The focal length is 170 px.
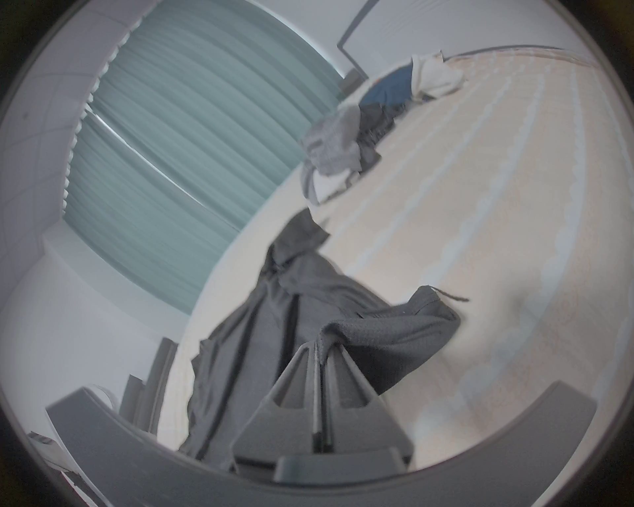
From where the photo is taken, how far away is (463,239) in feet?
0.369

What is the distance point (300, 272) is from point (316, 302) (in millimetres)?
49

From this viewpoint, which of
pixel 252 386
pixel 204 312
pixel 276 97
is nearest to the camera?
pixel 252 386

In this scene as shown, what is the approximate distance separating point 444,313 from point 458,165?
0.562ft

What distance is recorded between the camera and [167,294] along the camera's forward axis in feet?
6.010

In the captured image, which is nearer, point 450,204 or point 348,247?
point 450,204

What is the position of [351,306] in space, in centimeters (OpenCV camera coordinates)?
(3.2, 4.8, 15.0)

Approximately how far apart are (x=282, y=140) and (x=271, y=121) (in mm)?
183

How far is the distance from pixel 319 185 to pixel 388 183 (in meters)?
0.152

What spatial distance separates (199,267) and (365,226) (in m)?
2.072

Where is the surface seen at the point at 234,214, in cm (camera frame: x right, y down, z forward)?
(-78.0, -38.0, 151.7)

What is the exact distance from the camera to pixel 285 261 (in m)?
0.246

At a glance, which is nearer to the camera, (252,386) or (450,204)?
(450,204)

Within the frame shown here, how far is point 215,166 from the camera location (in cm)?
125.2

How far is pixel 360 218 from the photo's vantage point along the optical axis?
23.2cm

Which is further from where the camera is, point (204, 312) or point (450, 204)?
point (204, 312)

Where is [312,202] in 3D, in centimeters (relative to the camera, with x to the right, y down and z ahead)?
(-0.8, -11.7, 37.9)

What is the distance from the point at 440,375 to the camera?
0.077m

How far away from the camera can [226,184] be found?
1.354m

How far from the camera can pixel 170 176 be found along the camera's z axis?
1183 mm

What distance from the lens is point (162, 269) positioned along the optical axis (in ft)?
5.365

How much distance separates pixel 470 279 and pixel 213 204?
177.2 centimetres

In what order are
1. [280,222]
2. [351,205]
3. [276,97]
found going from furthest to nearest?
[276,97], [280,222], [351,205]
